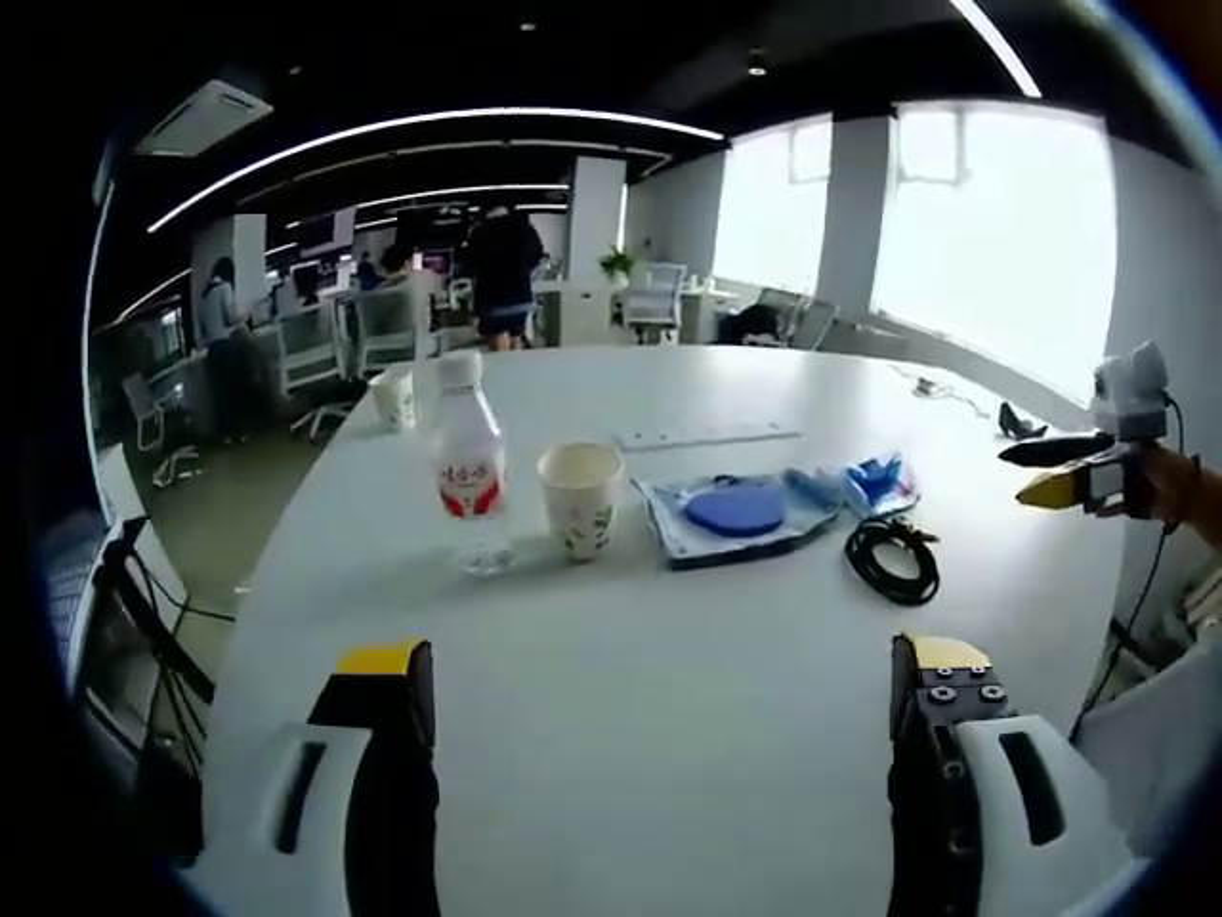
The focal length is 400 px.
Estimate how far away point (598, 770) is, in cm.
18.2
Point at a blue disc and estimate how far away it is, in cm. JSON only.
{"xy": [739, 511], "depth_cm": 39.9}
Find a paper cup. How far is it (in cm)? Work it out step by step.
Location: (583, 472)
Endpoints: (580, 444), (580, 560)
Size in pixels = 560 − 444 = 116 px
Actual size ≈ 10.0 cm
Depth = focal length × actual size / size in pixels = 400 × 10.0 / 116 = 34.5 cm
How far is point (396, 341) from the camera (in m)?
2.020
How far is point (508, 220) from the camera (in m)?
1.906
